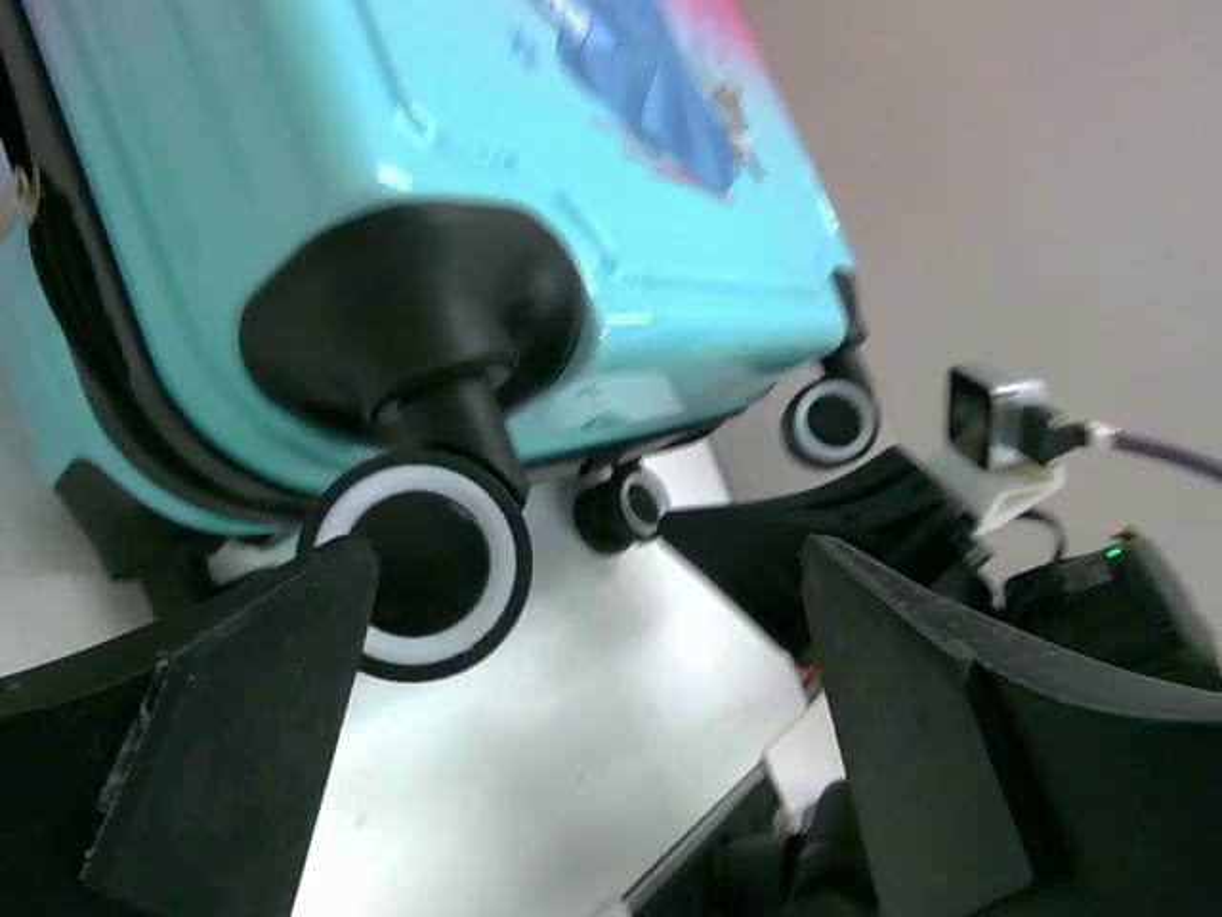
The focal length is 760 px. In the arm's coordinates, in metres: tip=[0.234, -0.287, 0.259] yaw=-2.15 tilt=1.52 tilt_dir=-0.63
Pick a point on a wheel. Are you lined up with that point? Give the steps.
Wheel: pixel (424, 583)
Where the gripper would land if lowered vertically: (445, 601)
Gap right in the image ≈ -0.004 m
Gap up in the image ≈ 0.003 m
Image right, in the arm's axes = (cos(yaw), sin(yaw)) = (cos(-2.15), sin(-2.15)) = (-0.547, -0.837)
Image up, in the arm's axes = (-sin(yaw), cos(yaw)) = (0.837, -0.547)
Move = gap right × image right + gap up × image up = -0.004 × (-0.547, -0.837) + 0.003 × (0.837, -0.547) = (0.005, 0.002) m
Target = tip + move = (0.234, -0.287) + (0.005, 0.002) = (0.239, -0.285) m
Length of the move = √(0.005² + 0.002²) = 0.005 m
Lined up (within 0.02 m)? 0.005 < 0.02, so yes
